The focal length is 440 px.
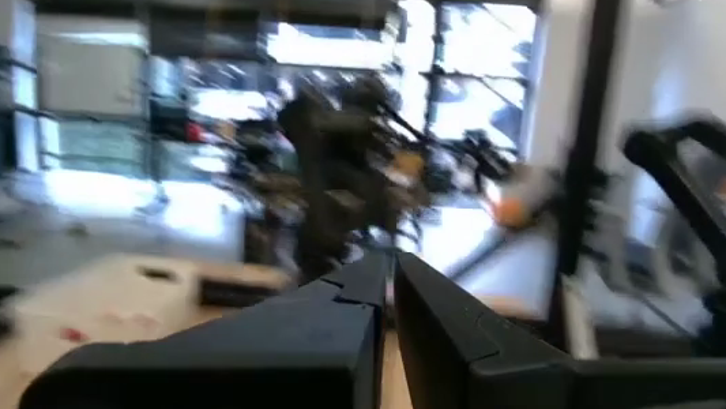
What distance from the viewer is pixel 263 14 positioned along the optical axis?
13.012ft

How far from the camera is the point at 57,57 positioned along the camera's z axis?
4.063 metres

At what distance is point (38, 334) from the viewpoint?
458 millimetres

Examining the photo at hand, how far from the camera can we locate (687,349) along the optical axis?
647 millimetres

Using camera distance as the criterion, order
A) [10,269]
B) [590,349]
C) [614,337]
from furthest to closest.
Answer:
1. [10,269]
2. [614,337]
3. [590,349]

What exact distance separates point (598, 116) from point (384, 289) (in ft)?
1.961

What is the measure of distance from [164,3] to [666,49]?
14.840 feet

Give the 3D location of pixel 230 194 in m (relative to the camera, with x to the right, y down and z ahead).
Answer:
(-1.252, -0.098, 4.128)

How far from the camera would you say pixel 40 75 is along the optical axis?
409.1 cm

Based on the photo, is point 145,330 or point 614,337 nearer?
point 145,330

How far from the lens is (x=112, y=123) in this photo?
413.8 centimetres

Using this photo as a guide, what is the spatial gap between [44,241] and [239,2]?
257.8cm

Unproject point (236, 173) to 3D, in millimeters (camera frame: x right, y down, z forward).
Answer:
(-1164, -282, 3999)

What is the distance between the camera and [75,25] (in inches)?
158.06

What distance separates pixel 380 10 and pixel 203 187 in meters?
2.321

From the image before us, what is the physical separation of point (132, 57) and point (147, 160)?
0.970 metres

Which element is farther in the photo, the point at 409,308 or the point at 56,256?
the point at 56,256

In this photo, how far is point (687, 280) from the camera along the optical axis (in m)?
2.134

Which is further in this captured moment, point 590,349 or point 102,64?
point 102,64

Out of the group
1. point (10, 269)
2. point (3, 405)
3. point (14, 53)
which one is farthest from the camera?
point (14, 53)

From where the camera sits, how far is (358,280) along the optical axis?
88 millimetres

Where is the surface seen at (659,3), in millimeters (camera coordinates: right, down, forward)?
(2591, -1757, 3882)
